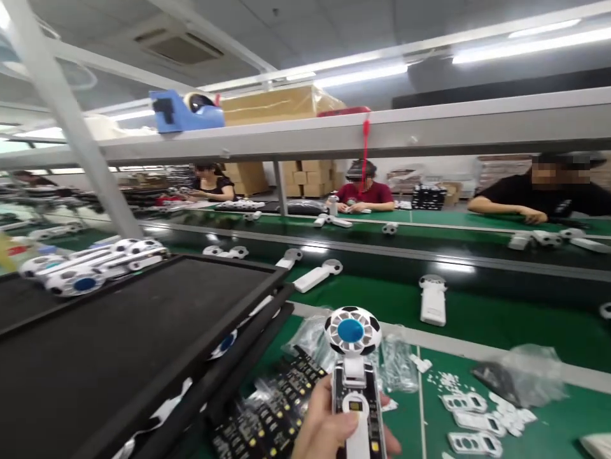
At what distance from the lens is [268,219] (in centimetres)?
150.9

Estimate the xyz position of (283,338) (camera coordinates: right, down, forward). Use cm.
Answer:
(-4.4, 29.4, 42.0)

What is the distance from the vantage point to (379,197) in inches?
56.94

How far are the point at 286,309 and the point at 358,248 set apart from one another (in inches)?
17.47

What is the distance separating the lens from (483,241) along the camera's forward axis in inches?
38.99

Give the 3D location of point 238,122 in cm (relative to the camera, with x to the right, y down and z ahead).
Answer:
(-13.2, -28.1, 40.5)

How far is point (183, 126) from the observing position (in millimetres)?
407

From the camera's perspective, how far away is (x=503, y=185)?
1.144 meters

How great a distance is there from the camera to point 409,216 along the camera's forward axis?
47.28 inches

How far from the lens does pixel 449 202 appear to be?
4066 mm

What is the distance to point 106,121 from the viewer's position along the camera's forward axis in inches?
21.34

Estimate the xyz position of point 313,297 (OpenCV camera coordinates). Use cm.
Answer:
(2.2, 23.7, 53.6)

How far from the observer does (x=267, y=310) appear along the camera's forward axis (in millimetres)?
393
